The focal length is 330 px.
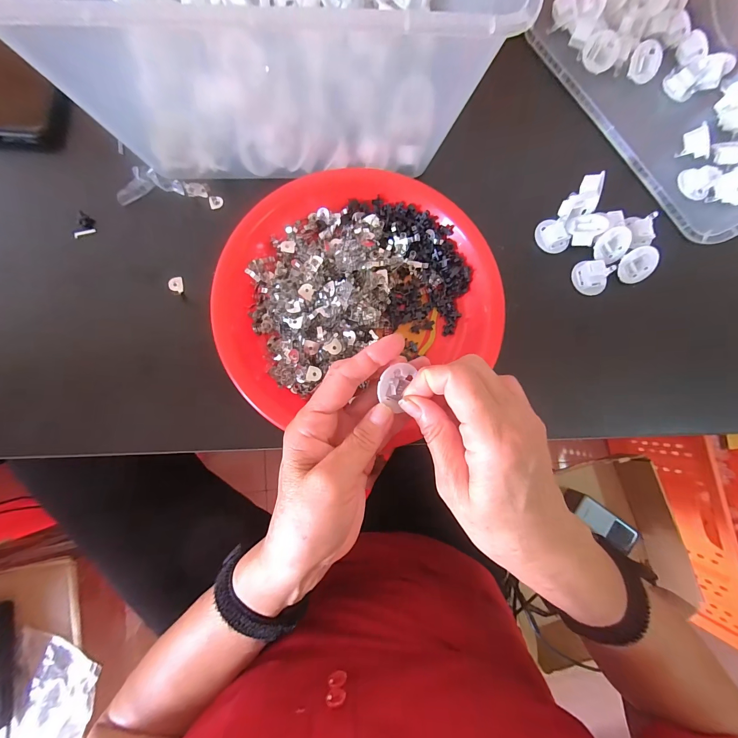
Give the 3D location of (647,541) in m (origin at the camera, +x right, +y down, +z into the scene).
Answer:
(0.550, 0.341, 0.652)

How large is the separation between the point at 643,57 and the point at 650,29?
45 mm

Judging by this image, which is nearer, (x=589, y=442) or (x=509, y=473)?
(x=509, y=473)

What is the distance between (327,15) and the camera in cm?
25.3

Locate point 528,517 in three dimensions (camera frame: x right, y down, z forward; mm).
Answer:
(82, 76, 169)

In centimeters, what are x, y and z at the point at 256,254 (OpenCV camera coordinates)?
(-9.5, -9.7, 27.9)

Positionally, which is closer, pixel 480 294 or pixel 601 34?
pixel 480 294

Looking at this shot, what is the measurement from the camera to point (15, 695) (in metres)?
0.449

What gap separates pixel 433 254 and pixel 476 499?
0.205 meters

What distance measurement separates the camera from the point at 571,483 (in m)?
0.670

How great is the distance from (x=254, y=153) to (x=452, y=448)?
0.945ft

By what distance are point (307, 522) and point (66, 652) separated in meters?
0.583

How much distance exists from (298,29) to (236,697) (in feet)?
1.592

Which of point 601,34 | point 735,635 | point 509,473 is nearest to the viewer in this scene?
point 509,473

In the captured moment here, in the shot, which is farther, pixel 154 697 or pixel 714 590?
pixel 714 590

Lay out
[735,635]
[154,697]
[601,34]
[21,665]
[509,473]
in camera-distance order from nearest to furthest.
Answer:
[509,473]
[154,697]
[601,34]
[21,665]
[735,635]

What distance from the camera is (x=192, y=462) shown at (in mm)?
402

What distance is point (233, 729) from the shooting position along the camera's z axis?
0.199m

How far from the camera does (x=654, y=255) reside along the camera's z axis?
29.4cm

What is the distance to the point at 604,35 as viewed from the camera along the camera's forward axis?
0.318 m

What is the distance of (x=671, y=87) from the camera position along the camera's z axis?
0.345 metres

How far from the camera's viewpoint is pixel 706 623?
820 millimetres

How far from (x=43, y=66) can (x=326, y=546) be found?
32.8cm
